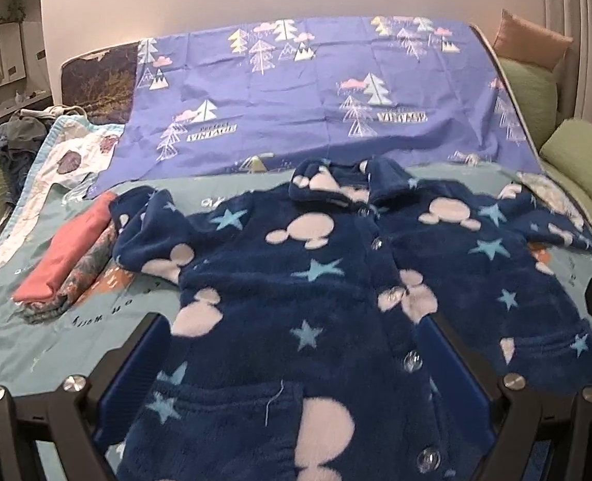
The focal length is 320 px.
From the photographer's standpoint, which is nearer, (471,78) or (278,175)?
(278,175)

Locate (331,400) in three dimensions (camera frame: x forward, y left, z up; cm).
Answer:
(20.2, -2.5, -11.1)

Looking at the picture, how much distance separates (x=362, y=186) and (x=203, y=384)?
1.295ft

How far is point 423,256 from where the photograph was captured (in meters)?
0.332

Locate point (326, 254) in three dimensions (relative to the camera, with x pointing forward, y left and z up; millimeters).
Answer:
(343, -32, -16)

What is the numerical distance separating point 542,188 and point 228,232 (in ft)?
2.529

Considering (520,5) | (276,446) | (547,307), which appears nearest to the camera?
(276,446)

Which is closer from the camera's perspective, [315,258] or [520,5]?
[315,258]

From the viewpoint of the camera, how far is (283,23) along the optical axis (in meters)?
1.082

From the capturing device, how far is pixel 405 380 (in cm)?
20.9

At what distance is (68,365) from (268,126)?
0.794 meters

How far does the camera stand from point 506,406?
0.230 ft

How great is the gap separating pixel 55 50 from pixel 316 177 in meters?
1.556

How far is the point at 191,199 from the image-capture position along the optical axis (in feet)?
1.795

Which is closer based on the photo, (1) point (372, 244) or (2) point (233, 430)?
(2) point (233, 430)

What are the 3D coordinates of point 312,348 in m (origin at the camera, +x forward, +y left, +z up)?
(0.241, -0.013, -0.085)

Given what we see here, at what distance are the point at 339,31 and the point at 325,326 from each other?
1.198m

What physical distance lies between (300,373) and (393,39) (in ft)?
4.074

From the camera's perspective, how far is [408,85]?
37.47 inches

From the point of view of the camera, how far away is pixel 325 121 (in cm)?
87.7

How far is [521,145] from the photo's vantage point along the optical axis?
2.791 feet

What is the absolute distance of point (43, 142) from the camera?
92.3 cm

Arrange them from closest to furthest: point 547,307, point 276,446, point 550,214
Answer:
1. point 276,446
2. point 547,307
3. point 550,214
